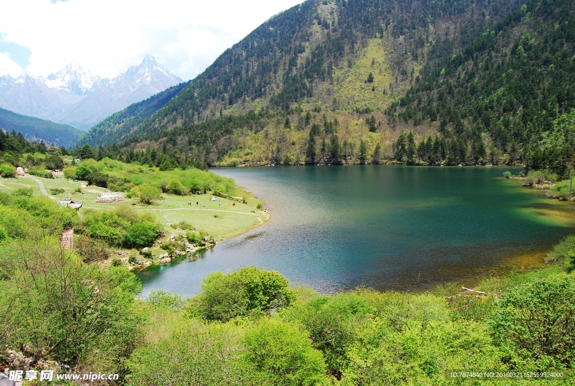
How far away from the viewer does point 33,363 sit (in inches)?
776

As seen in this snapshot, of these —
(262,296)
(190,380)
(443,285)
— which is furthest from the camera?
(443,285)

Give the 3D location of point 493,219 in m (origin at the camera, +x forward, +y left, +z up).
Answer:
(74.56, -42.06, -5.49)

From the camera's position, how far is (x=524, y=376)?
16828 mm

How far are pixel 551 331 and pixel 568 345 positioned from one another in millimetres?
986

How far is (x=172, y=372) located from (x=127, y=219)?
51003 mm

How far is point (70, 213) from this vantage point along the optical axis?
191 feet

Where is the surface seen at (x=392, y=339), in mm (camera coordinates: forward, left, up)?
(21109, -6076, -8457)

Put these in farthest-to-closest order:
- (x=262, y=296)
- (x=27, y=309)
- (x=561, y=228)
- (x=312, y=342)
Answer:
1. (x=561, y=228)
2. (x=262, y=296)
3. (x=312, y=342)
4. (x=27, y=309)

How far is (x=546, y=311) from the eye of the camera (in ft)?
72.5

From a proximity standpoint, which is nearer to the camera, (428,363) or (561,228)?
(428,363)

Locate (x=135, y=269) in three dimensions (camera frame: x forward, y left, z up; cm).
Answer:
(5391, 2247, -1134)

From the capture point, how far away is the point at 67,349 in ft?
66.5

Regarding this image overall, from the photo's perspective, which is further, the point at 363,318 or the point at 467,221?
the point at 467,221

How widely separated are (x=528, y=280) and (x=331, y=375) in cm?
2270

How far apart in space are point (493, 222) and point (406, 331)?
61.6m

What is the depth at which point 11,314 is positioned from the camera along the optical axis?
66.0 feet

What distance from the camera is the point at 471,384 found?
1623 cm

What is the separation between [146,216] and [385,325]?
169 feet

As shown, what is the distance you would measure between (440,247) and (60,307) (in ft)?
171

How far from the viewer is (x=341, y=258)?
54.3 meters

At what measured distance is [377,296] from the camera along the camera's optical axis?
34625mm

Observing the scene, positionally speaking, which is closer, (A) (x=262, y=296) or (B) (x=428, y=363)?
(B) (x=428, y=363)
